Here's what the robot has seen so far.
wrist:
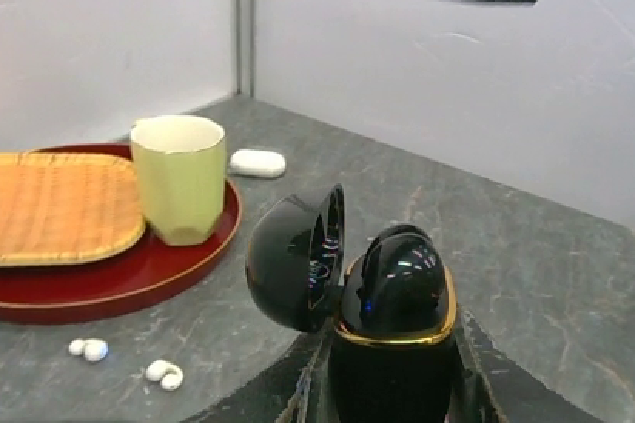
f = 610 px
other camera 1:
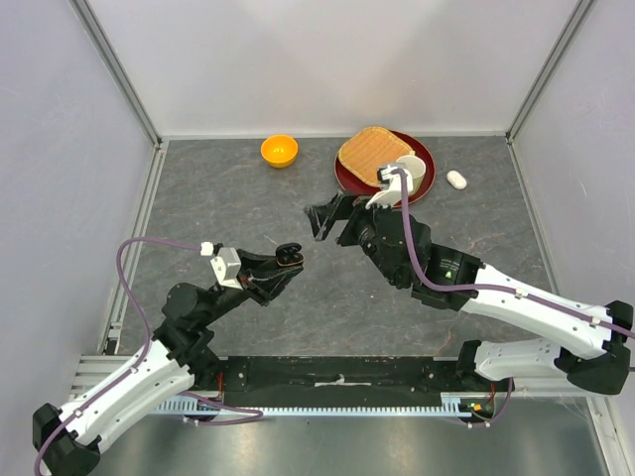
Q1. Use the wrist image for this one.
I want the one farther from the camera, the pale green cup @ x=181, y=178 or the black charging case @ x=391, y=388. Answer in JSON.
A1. {"result": "pale green cup"}

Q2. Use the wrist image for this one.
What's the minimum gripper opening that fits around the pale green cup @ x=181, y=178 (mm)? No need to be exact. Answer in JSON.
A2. {"result_mm": 77}

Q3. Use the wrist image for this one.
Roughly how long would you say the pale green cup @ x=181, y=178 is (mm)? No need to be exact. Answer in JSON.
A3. {"result_mm": 125}

